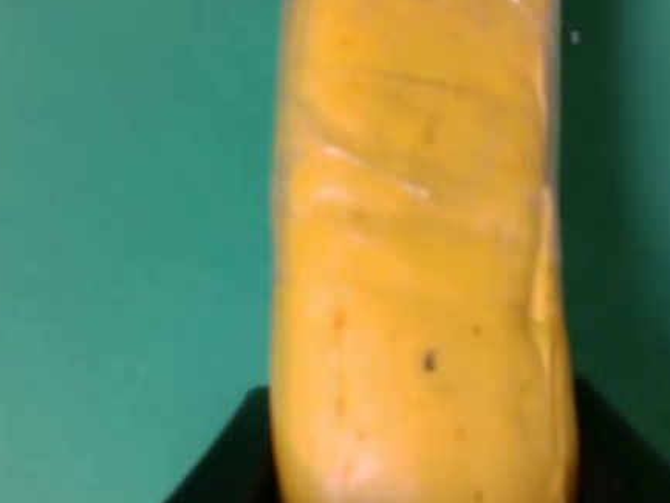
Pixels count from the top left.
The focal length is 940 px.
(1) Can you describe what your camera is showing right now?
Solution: A long yellow-orange object that looks wrapped in clear plastic fills the middle of the view, with a few small dark and brownish spots on it. It is in front of a plain green surface, and dark shapes that look like gripper fingers show on both sides near the bottom.
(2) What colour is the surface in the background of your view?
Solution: The background surface is green.
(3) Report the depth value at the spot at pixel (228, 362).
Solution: 19.0cm
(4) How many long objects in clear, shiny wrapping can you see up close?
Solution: I can see one long object in clear, shiny wrapping.
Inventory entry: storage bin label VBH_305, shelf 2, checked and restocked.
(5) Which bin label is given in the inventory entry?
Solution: Bin label VBH_305
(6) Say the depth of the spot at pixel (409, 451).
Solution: 9.3cm
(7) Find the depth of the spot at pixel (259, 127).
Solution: 18.4cm
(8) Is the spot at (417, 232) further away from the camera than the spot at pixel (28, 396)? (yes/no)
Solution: no
